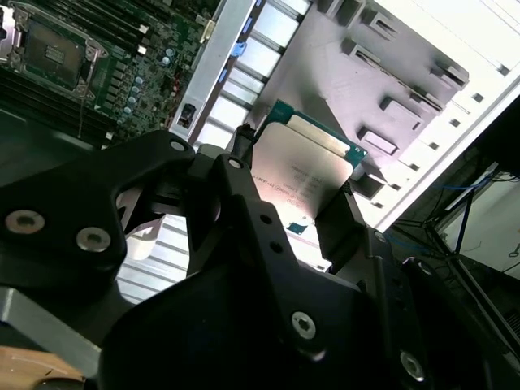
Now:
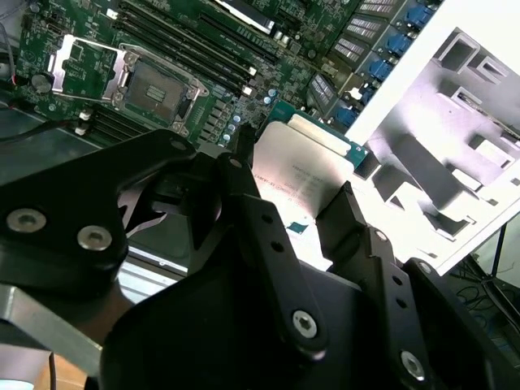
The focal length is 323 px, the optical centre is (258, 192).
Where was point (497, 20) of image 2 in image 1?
out of view
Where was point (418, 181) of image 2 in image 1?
hidden
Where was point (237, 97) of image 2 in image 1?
[135, 58]
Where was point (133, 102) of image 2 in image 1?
[33, 64]
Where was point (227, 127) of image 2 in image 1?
[131, 90]
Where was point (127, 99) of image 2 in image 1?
[26, 61]
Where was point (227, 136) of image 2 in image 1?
[133, 100]
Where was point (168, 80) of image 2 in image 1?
[65, 40]
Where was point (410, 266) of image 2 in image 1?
on the gripper
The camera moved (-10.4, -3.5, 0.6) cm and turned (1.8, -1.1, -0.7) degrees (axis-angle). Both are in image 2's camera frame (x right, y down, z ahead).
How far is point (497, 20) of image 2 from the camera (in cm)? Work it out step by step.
In image 1: out of view, so can't triangulate
Depth by eye ≈ 33.4 cm
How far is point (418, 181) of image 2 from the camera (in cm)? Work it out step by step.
In image 1: hidden, so can't triangulate
Depth by eye ≈ 35.0 cm
